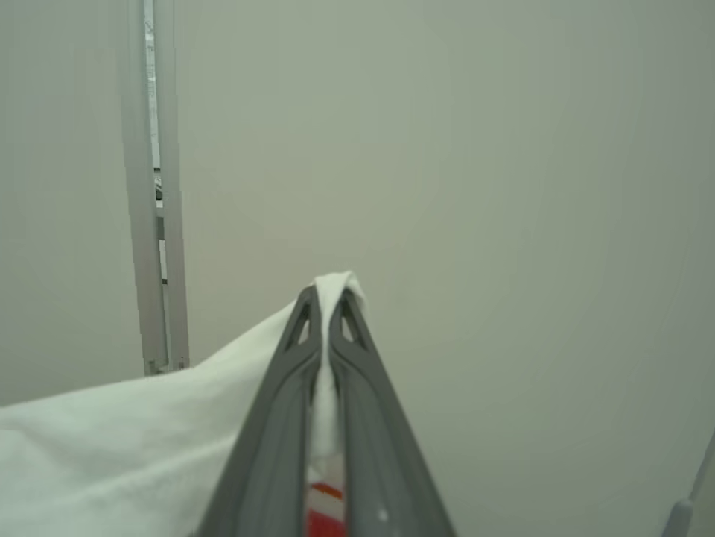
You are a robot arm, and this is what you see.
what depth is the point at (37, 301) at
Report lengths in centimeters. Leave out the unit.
54.4
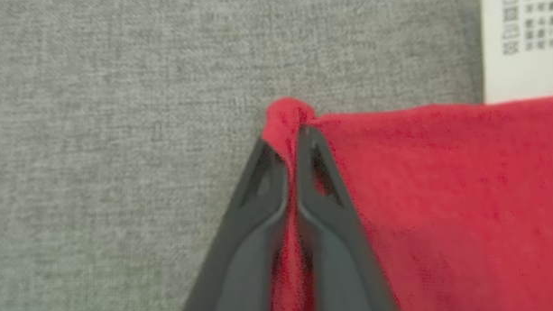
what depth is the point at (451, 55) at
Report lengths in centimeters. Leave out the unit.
9.5
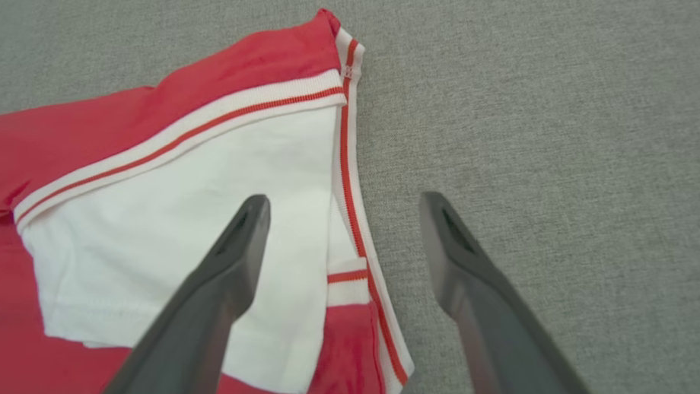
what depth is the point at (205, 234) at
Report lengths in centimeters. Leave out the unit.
15.6
